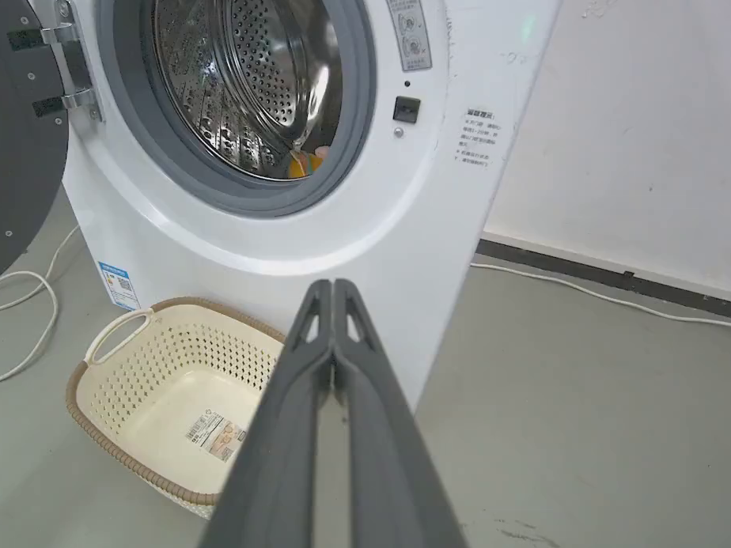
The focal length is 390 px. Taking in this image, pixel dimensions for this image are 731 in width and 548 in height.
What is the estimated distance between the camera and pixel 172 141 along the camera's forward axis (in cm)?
50.2

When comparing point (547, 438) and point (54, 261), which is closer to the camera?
point (547, 438)

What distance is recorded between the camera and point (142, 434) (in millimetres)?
563

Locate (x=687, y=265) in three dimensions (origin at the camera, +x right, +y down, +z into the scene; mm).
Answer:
(693, -19, 891)

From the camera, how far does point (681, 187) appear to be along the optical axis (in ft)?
2.645

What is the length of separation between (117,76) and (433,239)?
422 mm

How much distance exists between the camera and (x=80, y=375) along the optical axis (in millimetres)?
469

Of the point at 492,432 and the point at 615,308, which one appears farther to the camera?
the point at 615,308

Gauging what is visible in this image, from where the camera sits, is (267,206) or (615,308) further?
(615,308)

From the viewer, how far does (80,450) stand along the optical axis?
0.536 meters

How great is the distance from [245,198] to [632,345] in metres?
0.815

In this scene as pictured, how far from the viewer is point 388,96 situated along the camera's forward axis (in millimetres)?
364

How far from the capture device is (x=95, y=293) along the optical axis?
77.8 centimetres

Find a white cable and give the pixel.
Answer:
[56, 308]

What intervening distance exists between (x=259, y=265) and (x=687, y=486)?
0.731 metres

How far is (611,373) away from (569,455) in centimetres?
21.9

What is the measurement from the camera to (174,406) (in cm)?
60.8

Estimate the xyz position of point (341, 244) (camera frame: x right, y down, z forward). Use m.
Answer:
(-0.031, -0.036, 0.478)
